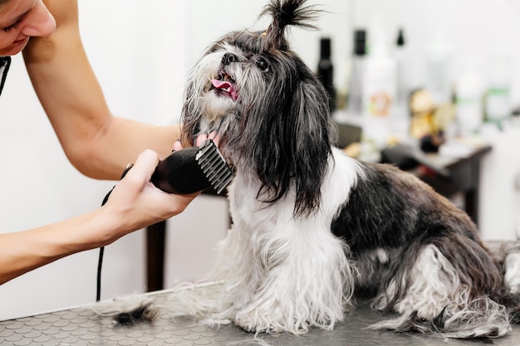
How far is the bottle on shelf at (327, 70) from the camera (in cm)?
282.6
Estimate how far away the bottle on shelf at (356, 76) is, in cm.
291.6
